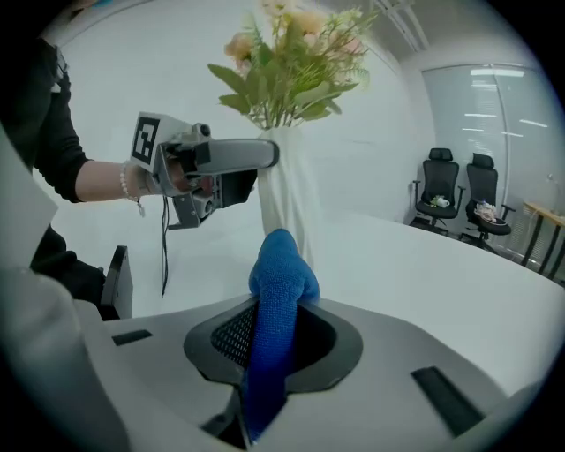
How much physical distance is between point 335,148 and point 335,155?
0.121 ft

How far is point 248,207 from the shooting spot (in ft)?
1.615

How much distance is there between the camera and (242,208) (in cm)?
48.1

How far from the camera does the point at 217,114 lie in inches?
13.92

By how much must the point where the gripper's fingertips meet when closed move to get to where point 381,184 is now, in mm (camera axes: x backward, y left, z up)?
(-781, -802, 391)

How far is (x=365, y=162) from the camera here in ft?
2.417

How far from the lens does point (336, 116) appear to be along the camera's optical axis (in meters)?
0.554

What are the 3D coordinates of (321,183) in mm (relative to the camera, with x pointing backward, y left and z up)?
(-619, -195, 212)

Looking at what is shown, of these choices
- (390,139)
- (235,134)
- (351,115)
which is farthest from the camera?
(390,139)

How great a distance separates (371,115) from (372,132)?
0.139 meters

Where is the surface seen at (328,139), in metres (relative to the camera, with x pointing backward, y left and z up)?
(-0.570, -0.233, 0.433)

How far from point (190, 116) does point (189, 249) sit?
1.494ft

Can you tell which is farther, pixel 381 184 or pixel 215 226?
pixel 381 184

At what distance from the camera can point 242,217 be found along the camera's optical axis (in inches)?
19.23

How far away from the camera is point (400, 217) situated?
127.1 centimetres

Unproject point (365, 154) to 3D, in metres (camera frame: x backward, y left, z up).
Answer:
(-0.722, -0.548, 0.467)

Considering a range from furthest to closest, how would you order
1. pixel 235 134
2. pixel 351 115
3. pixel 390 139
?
pixel 390 139
pixel 351 115
pixel 235 134

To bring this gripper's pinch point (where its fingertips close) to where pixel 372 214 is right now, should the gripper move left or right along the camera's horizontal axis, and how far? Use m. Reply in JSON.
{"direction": "right", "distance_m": 0.716}

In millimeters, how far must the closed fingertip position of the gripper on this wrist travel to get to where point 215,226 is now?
413

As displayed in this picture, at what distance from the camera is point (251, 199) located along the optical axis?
0.487 m

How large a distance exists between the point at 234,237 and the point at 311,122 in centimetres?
59.5

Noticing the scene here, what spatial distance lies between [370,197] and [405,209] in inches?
40.99

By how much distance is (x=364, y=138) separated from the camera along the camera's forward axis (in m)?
0.680

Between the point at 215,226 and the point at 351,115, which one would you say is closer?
the point at 215,226

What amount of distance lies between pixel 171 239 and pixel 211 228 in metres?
0.151
